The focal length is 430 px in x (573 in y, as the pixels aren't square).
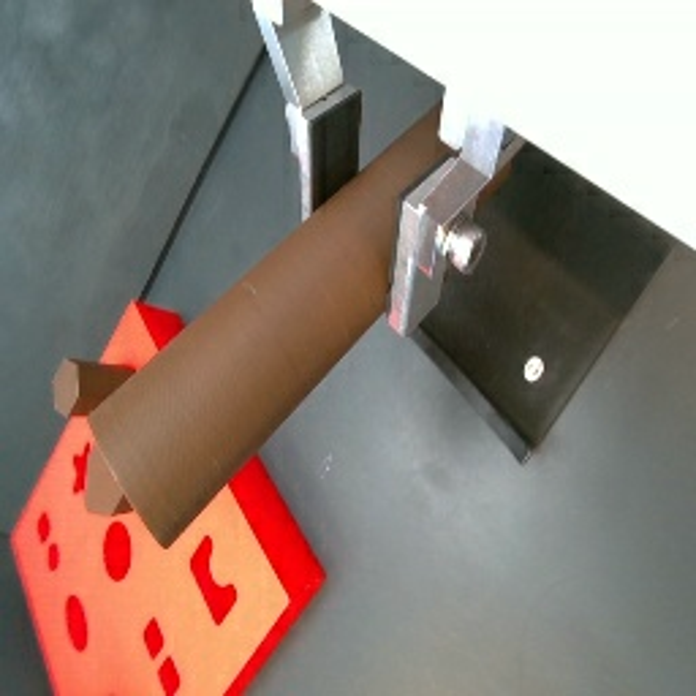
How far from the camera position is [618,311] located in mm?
234

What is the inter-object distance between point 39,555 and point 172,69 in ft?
1.151

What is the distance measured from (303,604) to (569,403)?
0.668ft

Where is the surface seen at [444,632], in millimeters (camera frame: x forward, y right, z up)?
(269, 67, -134)

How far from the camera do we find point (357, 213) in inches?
5.55

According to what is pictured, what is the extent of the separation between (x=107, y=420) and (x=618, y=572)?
10.10 inches

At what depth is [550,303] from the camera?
251mm

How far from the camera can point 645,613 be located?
0.224 metres

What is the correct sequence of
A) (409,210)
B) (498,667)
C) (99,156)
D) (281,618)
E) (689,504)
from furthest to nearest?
(99,156) > (281,618) > (498,667) > (689,504) > (409,210)

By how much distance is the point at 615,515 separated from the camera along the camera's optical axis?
233 mm

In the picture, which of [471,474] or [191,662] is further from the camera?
[191,662]

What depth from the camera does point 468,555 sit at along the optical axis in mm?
266

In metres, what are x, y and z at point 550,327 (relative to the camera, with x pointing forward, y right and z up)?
(0.250, 0.124, 0.010)

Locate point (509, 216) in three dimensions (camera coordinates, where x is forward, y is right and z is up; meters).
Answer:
(0.264, 0.106, 0.063)

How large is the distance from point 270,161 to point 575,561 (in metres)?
0.314

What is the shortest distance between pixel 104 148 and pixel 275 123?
15.2 cm

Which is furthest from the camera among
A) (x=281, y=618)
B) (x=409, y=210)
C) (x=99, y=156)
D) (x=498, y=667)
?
(x=99, y=156)

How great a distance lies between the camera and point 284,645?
0.320 m

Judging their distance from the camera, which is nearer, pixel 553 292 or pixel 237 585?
pixel 553 292

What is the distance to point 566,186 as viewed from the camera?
0.227 meters

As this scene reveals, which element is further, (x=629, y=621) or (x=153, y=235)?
(x=153, y=235)

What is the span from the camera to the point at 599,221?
0.221 metres

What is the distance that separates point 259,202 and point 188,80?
0.102 metres
